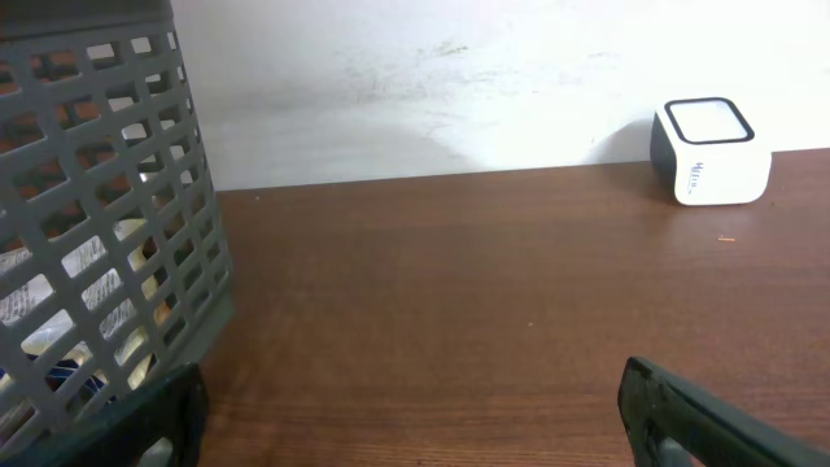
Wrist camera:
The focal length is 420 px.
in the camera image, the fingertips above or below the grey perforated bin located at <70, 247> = below
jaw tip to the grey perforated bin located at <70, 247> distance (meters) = 0.223
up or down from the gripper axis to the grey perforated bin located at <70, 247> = down
